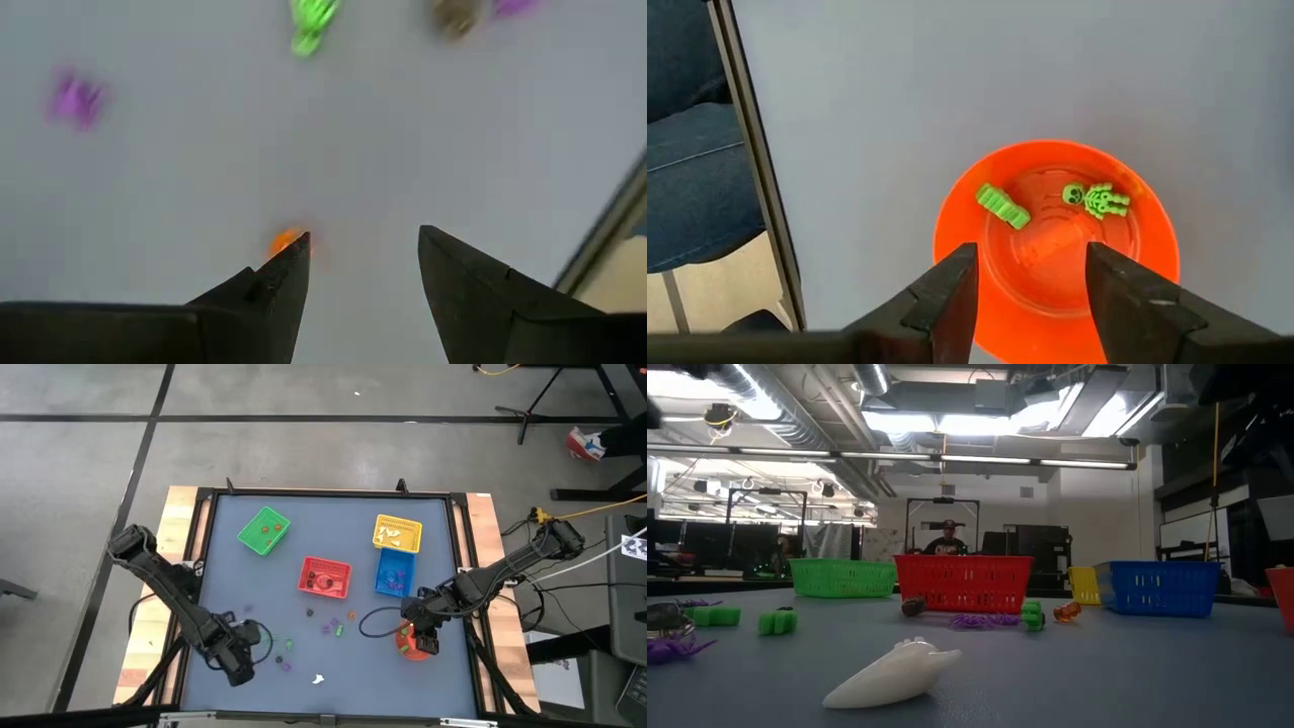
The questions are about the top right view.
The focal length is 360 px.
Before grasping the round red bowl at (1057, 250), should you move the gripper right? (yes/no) yes
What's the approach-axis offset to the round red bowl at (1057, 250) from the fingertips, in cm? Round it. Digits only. 9
